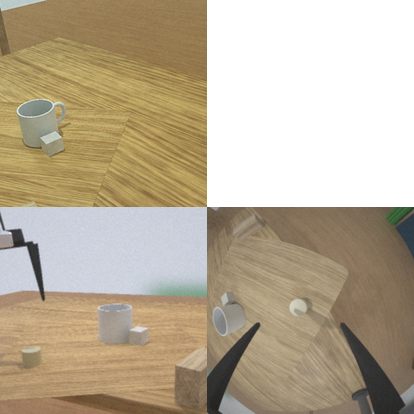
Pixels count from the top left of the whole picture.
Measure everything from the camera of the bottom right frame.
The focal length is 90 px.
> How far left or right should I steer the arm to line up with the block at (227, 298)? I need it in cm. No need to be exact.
My estimate is 24 cm left.
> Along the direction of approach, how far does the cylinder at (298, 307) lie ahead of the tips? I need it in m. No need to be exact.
Around 0.09 m forward.
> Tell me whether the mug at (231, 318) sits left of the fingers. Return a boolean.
True
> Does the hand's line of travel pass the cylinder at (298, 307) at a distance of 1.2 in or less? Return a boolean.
True
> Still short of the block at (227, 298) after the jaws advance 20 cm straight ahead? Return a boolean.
False
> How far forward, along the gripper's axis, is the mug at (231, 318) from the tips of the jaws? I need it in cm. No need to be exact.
Roughly 7 cm ahead of the tips.
